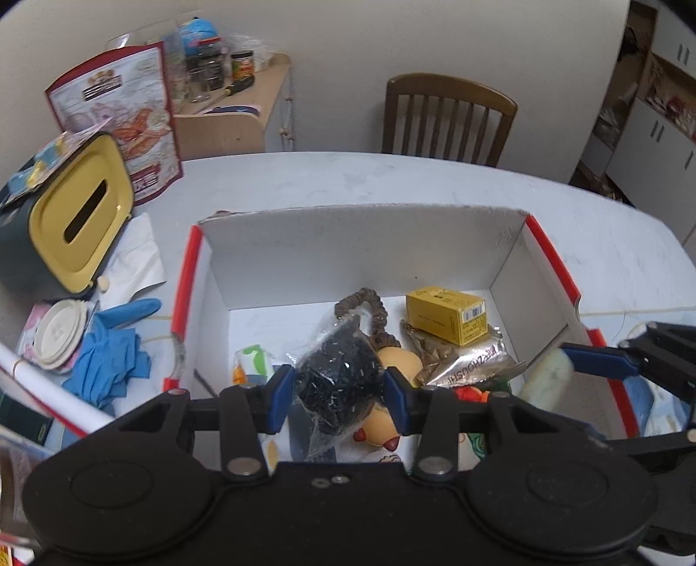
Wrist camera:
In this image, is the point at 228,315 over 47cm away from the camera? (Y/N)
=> N
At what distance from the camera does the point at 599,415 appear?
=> ~16.4cm
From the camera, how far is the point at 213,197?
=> ~40.6cm
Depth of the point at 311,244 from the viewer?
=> ~24.9cm
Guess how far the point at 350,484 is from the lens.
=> ~5.5cm
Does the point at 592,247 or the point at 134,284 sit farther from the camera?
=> the point at 592,247
